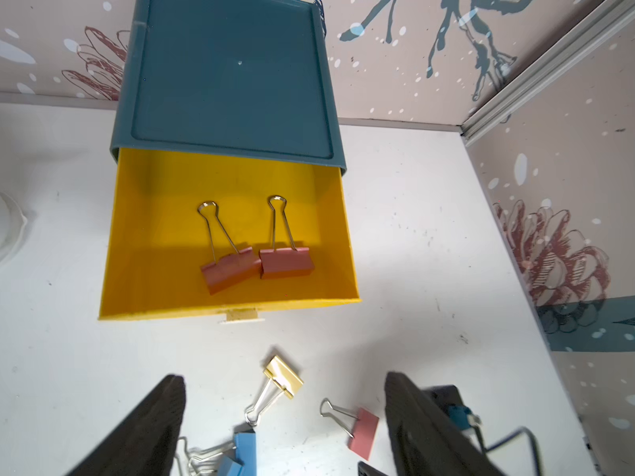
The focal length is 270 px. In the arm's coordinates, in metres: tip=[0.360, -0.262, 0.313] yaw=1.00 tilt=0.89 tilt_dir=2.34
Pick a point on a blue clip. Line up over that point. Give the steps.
Blue clip: pixel (244, 438)
Going straight down, the gripper lands at: (224, 359)
Gap right in the picture ≈ 0.030 m
Gap up in the picture ≈ -0.084 m
Picture right, in the arm's axes = (cos(yaw), sin(yaw)) = (cos(1.00), sin(1.00)) = (0.540, 0.841)
Picture up, in the arm's axes = (-sin(yaw), cos(yaw)) = (-0.841, 0.540)
Move = gap right · picture right + gap up · picture up = 0.030 · (0.540, 0.841) + (-0.084) · (-0.841, 0.540) = (0.087, -0.020) m
Target = tip + move = (0.360, -0.262) + (0.087, -0.020) = (0.447, -0.282) m
Length of the move = √(0.087² + (-0.020)²) = 0.089 m
Lined up already (within 0.02 m)? 0.089 ≥ 0.02, so no
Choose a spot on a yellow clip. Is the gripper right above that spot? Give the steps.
Yellow clip: pixel (278, 372)
Going straight down, the gripper lands at: (224, 359)
Gap right in the picture ≈ 0.073 m
Gap up in the picture ≈ -0.016 m
Picture right, in the arm's axes = (cos(yaw), sin(yaw)) = (cos(1.00), sin(1.00)) = (0.540, 0.841)
Picture up, in the arm's axes = (-sin(yaw), cos(yaw)) = (-0.841, 0.540)
Move = gap right · picture right + gap up · picture up = 0.073 · (0.540, 0.841) + (-0.016) · (-0.841, 0.540) = (0.053, 0.053) m
Target = tip + move = (0.360, -0.262) + (0.053, 0.053) = (0.413, -0.209) m
Length of the move = √(0.053² + 0.053²) = 0.075 m
Lined up (within 0.02 m)? 0.075 ≥ 0.02, so no
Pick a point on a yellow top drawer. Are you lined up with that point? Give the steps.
Yellow top drawer: pixel (159, 248)
Going straight down, the gripper lands at: (224, 359)
Gap right in the picture ≈ -0.076 m
Gap up in the picture ≈ 0.089 m
Picture right, in the arm's axes = (cos(yaw), sin(yaw)) = (cos(1.00), sin(1.00)) = (0.540, 0.841)
Picture up, in the arm's axes = (-sin(yaw), cos(yaw)) = (-0.841, 0.540)
Move = gap right · picture right + gap up · picture up = -0.076 · (0.540, 0.841) + 0.089 · (-0.841, 0.540) = (-0.116, -0.016) m
Target = tip + move = (0.360, -0.262) + (-0.116, -0.016) = (0.244, -0.278) m
Length of the move = √((-0.116)² + (-0.016)²) = 0.117 m
Lined up (within 0.02 m)? 0.117 ≥ 0.02, so no
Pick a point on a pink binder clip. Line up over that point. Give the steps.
Pink binder clip: pixel (286, 261)
Going straight down, the gripper lands at: (224, 359)
Gap right in the picture ≈ 0.039 m
Gap up in the picture ≈ 0.083 m
Picture right, in the arm's axes = (cos(yaw), sin(yaw)) = (cos(1.00), sin(1.00)) = (0.540, 0.841)
Picture up, in the arm's axes = (-sin(yaw), cos(yaw)) = (-0.841, 0.540)
Move = gap right · picture right + gap up · picture up = 0.039 · (0.540, 0.841) + 0.083 · (-0.841, 0.540) = (-0.049, 0.078) m
Target = tip + move = (0.360, -0.262) + (-0.049, 0.078) = (0.311, -0.184) m
Length of the move = √((-0.049)² + 0.078²) = 0.092 m
Lined up already (within 0.02 m)? 0.092 ≥ 0.02, so no
